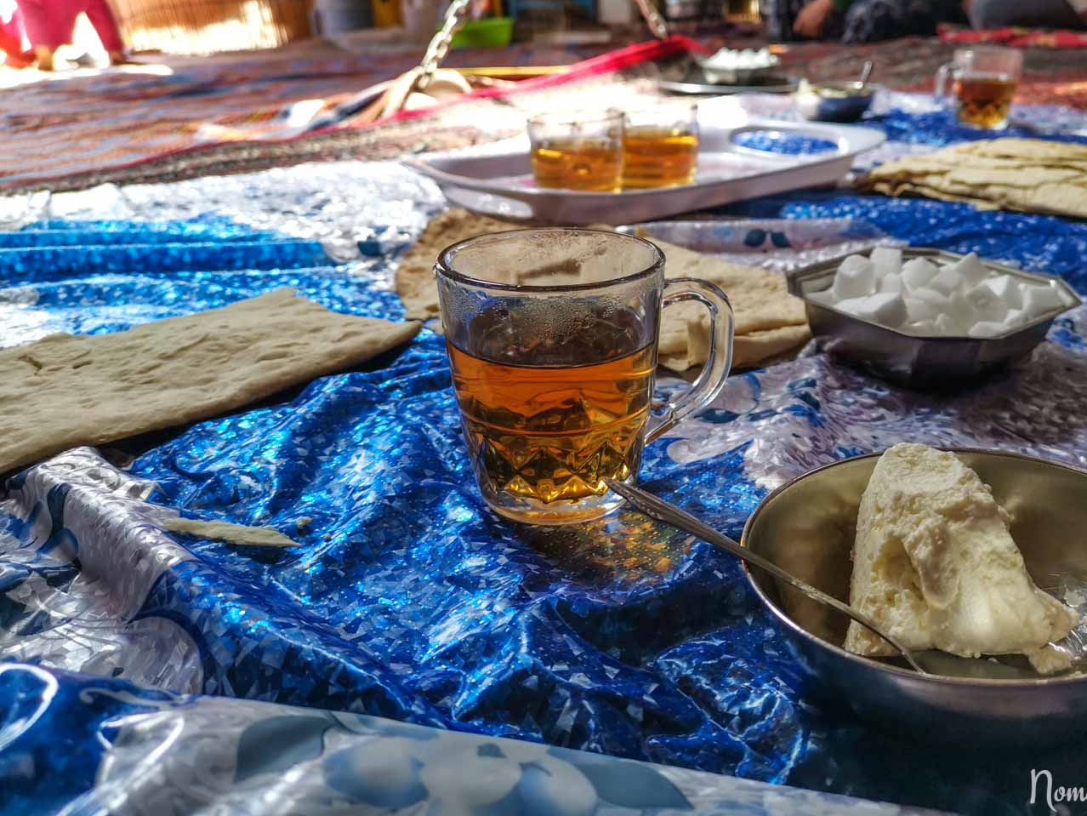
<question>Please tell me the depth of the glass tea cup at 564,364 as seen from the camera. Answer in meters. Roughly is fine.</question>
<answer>About 0.38 m.</answer>
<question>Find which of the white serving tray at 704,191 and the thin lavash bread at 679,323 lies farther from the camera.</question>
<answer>My answer is the white serving tray.</answer>
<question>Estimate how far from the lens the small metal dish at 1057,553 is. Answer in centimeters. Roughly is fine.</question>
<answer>Looks like 35 cm.</answer>
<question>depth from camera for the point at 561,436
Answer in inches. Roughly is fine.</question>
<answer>That's 15 in.</answer>
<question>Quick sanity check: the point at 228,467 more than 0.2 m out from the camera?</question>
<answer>Yep</answer>
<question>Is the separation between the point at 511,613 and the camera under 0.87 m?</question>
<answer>Yep</answer>
